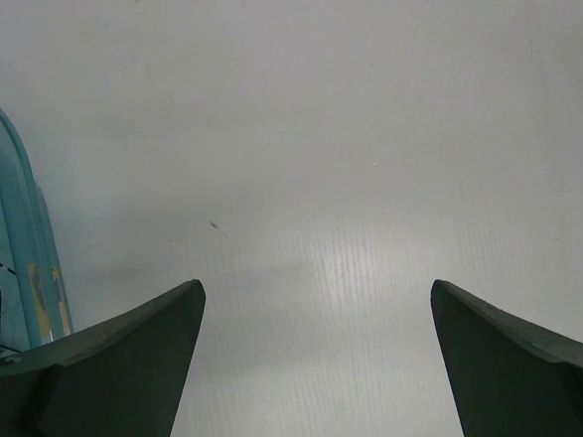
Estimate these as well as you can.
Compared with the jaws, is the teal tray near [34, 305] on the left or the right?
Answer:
Left.
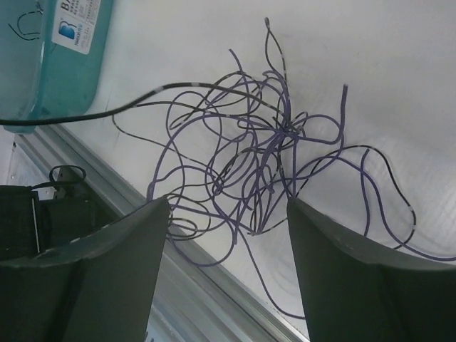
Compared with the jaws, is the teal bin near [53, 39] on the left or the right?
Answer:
Left.
